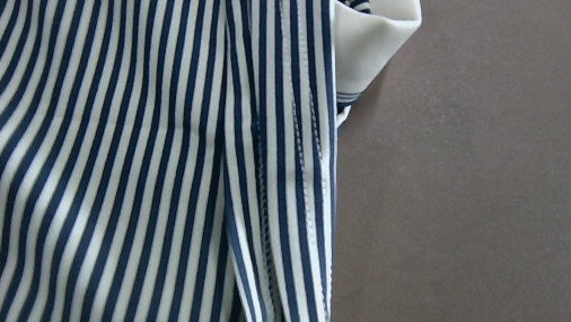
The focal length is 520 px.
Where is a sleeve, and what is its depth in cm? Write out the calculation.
Pixel: (376, 15)
Endpoints: (333, 26), (419, 26)
Span in the image = 419 - 333 = 86 px
Real span ≈ 3.4 cm
Distance = focal length · real span / span in the image = 520 · 3.4 / 86 = 20.6 cm
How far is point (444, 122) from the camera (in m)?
0.22
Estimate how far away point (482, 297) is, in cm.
18.9
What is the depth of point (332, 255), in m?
0.18
